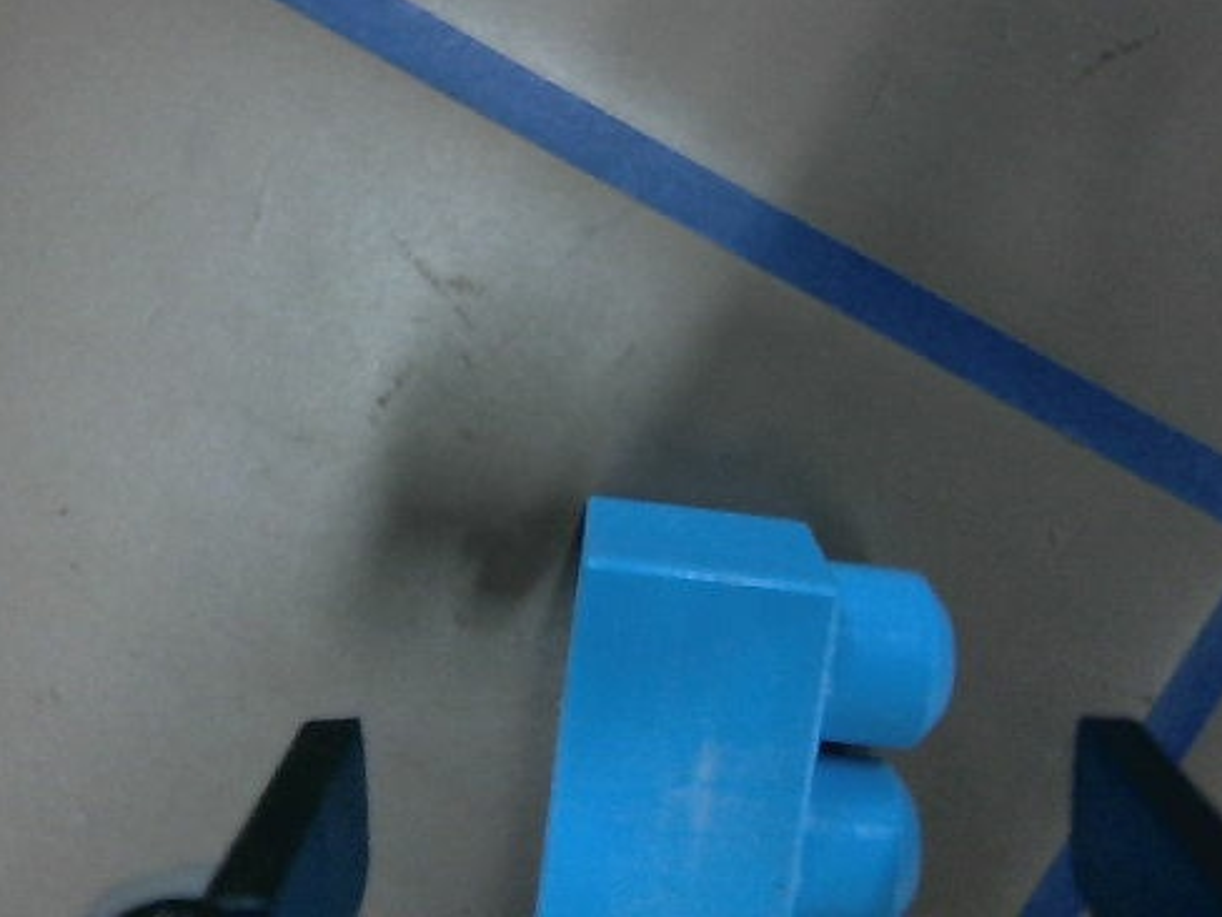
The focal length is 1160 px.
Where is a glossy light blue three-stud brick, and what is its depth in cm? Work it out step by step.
Pixel: (739, 660)
Endpoints: (565, 705), (905, 748)
Size in pixels = sqrt((905 - 565)**2 + (748 - 705)**2) = 343 px
Real size ~ 5.4 cm
Distance from the camera = focal length * real size / size in pixels = 1160 * 5.4 / 343 = 18.3 cm
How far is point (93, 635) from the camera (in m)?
0.20
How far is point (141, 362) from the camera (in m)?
0.19
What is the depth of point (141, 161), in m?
0.18
